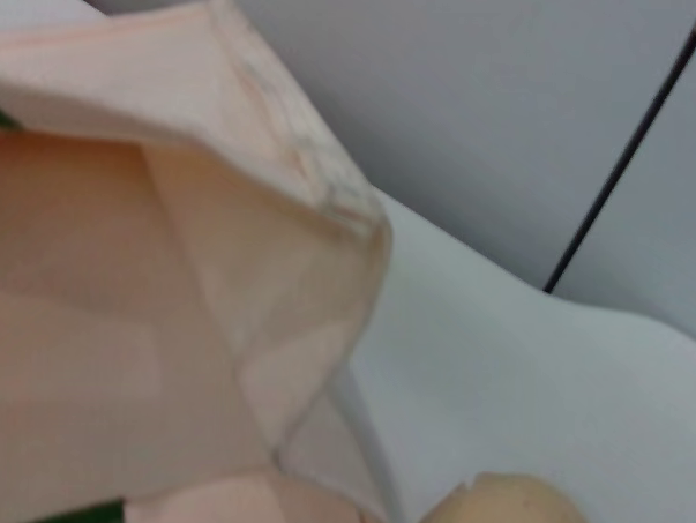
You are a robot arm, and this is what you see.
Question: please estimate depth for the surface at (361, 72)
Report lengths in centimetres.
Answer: Roughly 32.8 cm.

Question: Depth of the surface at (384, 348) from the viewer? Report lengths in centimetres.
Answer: Somewhere near 26.5 cm.

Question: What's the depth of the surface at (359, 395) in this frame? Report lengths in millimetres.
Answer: It's about 250 mm away.

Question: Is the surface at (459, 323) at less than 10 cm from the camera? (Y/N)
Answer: N.

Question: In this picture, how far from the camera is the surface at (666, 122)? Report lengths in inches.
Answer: Looks like 9.6 in.

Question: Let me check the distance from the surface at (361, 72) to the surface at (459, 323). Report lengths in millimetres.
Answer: It comes to 130 mm.

